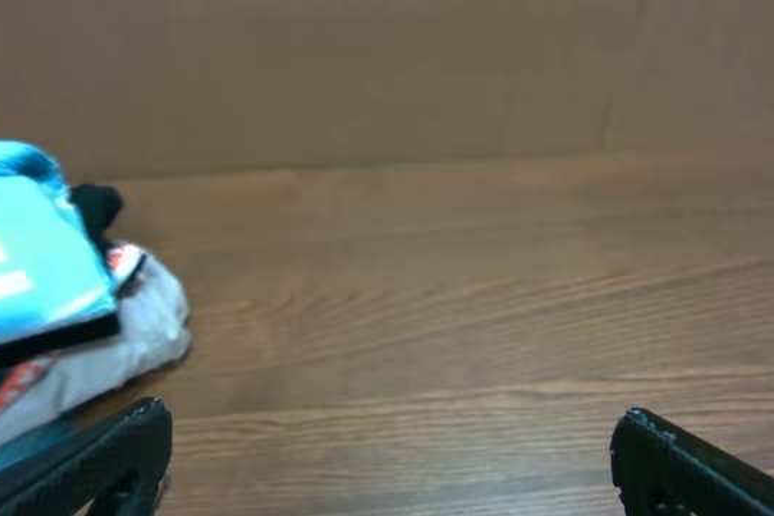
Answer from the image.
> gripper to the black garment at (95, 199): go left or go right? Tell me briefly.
That's left.
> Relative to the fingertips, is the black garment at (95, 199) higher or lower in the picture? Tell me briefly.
The black garment at (95, 199) is higher in the picture.
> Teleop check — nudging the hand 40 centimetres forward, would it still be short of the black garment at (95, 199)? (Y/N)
N
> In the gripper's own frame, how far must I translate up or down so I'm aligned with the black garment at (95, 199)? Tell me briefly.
Go 5.1 centimetres down.
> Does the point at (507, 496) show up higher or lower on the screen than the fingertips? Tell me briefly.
The point at (507, 496) is lower in the picture.
